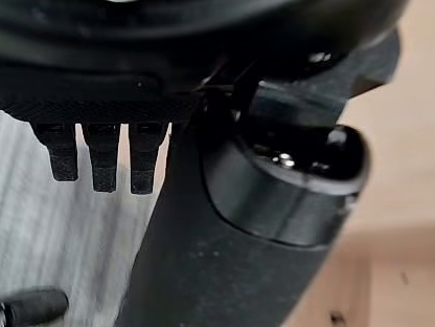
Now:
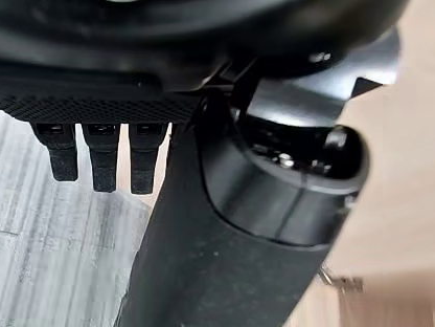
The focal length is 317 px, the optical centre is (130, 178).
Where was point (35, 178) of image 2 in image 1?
[9, 133]
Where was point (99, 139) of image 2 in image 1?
on the gripper
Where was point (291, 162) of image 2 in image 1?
on the gripper
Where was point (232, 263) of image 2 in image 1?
on the gripper
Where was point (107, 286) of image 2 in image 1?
[79, 239]
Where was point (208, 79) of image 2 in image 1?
on the gripper
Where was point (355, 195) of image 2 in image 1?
on the gripper
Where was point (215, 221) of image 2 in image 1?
on the gripper
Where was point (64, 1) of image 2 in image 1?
on the gripper
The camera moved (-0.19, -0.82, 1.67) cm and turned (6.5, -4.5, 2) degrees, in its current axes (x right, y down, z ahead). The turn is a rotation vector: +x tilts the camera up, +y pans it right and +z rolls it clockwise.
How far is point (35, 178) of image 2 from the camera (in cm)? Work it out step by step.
Match in image 1: (9, 133)
Lens distortion: small
Without the rotation = (9, 133) rotated by (-6.5, 4.5, -2) degrees = (37, 174)
Shift in y = 174 - 178 = -4 px, too small to triangulate
Depth ≈ 57.1 cm
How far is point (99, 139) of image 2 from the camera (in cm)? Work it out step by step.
Match in image 1: it moves with the camera, so can't triangulate
Depth ≈ 12.5 cm
